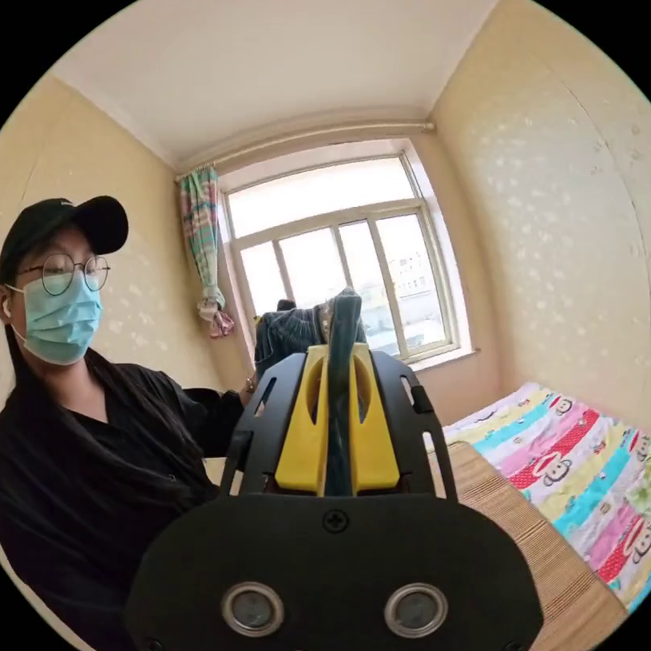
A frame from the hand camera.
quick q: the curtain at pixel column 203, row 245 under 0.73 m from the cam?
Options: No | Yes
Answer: No
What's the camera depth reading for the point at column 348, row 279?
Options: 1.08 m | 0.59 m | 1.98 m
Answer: 1.98 m
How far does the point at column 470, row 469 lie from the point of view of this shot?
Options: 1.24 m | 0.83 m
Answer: 0.83 m
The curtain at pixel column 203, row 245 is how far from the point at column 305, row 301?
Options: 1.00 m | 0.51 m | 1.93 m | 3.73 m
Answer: 1.00 m
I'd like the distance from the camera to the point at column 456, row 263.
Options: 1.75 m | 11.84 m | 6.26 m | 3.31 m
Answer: 1.75 m
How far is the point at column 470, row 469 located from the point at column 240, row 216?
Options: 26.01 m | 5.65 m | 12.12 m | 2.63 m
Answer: 2.63 m
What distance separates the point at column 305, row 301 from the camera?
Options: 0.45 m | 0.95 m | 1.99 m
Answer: 1.99 m
